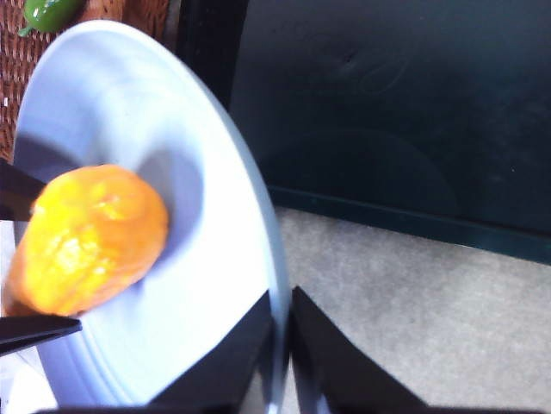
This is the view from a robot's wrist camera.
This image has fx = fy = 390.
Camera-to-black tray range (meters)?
0.182
